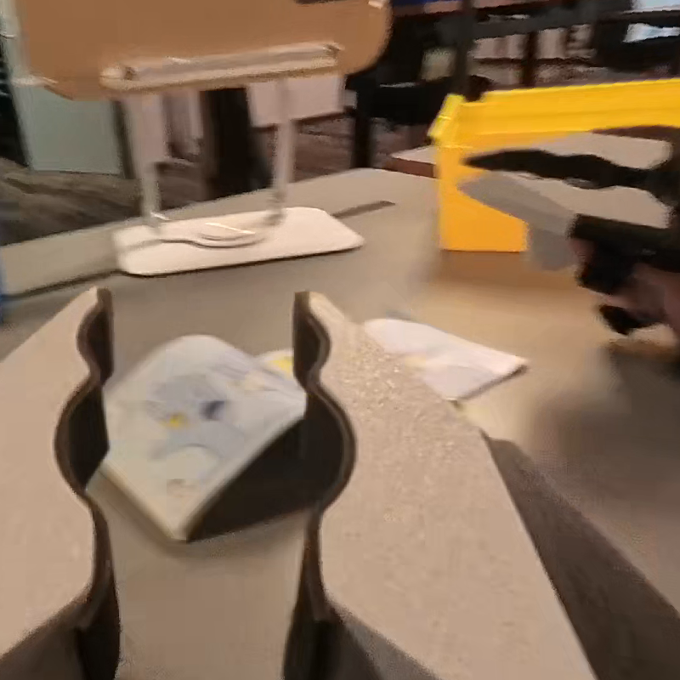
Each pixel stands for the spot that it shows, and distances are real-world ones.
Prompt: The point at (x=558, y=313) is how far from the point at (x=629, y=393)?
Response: About 11.5 centimeters apart.

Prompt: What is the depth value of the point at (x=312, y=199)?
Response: Its depth is about 84.0 centimeters.

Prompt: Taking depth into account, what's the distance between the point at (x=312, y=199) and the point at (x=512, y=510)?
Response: Around 77.7 centimeters, point to point.

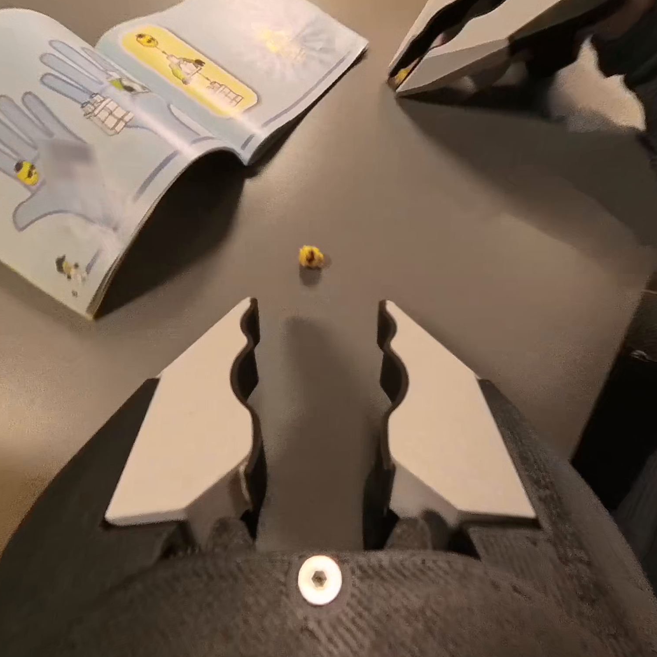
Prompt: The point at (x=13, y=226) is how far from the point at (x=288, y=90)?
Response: About 16.4 centimeters apart.

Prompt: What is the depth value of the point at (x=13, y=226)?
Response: Its depth is about 14.9 centimeters.

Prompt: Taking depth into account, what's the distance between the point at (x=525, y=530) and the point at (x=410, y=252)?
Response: Around 16.5 centimeters, point to point.

